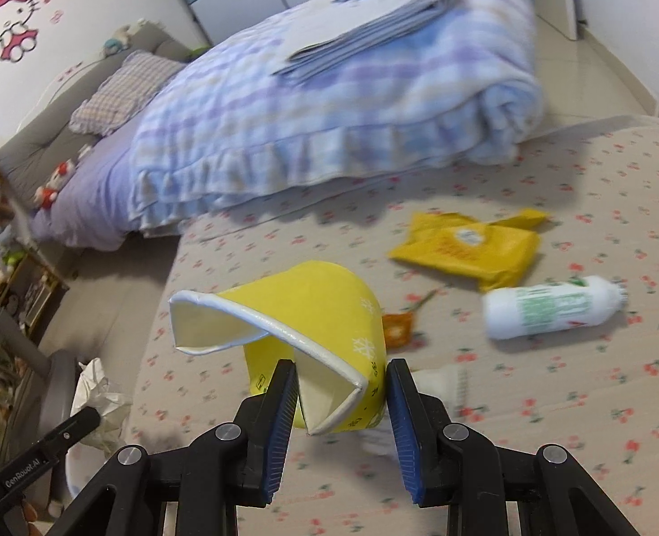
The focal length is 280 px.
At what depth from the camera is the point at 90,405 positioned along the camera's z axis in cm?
17.7

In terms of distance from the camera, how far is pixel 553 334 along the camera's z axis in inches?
6.88

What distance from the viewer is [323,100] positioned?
0.864 feet

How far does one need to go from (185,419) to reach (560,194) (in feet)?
1.37

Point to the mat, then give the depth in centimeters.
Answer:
[565, 404], 14.5 centimeters

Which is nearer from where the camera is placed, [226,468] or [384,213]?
[226,468]

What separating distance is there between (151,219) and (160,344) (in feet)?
0.72

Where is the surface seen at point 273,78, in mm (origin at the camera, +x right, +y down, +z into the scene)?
(-61, -201, 283)

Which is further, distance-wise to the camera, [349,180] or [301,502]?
[349,180]

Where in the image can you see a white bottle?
[552,307]

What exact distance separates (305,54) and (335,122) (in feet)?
0.25

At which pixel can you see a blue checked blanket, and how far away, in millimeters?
[341, 112], 261 millimeters

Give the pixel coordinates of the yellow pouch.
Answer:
[471,247]

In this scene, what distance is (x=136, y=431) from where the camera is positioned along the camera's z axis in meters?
0.27

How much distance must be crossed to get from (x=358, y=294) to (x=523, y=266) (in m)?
0.15

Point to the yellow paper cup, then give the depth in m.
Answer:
[314,305], 0.119 m

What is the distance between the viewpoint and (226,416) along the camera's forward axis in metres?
0.24

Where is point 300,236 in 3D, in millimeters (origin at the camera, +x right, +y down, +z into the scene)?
(-31, -33, 322)

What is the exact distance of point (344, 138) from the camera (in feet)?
0.88

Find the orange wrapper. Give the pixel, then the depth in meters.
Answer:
(397, 328), 0.221 meters

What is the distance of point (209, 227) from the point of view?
38.2 cm

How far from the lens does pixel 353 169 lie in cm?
28.6

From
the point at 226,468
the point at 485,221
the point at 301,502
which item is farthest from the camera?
the point at 485,221
